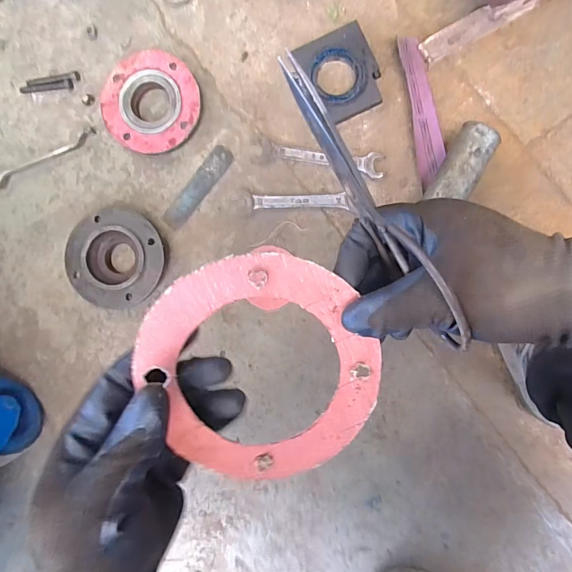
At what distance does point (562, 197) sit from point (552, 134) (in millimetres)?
96

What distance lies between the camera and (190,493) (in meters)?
0.664

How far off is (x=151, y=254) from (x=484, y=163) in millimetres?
510

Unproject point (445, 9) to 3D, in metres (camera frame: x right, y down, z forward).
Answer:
(0.250, -0.432, 0.566)

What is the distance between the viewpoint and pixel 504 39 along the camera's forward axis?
0.552 m

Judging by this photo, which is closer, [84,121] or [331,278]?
[331,278]

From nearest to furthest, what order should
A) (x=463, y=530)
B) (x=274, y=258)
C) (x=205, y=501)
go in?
(x=274, y=258) → (x=463, y=530) → (x=205, y=501)

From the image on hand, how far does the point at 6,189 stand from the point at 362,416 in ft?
2.337

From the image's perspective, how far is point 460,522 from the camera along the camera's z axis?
597mm

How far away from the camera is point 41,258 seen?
69.0cm

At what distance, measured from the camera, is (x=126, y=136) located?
2.083ft

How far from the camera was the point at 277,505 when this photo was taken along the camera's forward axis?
640mm

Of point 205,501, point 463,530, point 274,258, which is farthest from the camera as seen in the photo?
point 205,501

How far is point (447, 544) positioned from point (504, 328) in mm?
566

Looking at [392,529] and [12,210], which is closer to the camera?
[392,529]

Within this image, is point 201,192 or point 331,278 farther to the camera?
point 201,192

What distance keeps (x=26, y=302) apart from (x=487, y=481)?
78.8cm

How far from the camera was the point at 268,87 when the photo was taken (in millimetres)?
620

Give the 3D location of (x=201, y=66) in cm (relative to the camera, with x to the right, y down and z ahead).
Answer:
(-13.3, -35.9, 63.8)

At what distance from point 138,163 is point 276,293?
519mm

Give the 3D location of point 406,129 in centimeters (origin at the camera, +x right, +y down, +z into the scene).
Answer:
(19.1, -24.7, 58.4)

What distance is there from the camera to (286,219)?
62.3 centimetres

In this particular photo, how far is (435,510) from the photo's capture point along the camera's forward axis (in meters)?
0.605
